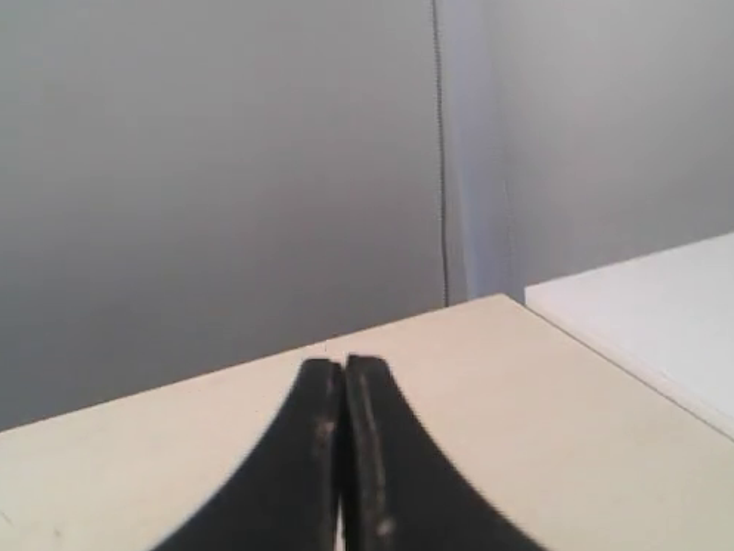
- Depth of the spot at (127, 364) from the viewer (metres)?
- 0.949 m
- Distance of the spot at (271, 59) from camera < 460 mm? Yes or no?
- No
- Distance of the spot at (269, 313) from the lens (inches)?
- 38.8 in
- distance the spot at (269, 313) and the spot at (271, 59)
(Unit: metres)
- 0.336 m
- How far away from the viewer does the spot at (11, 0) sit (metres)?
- 0.764 m
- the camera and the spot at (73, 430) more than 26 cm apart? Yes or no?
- Yes
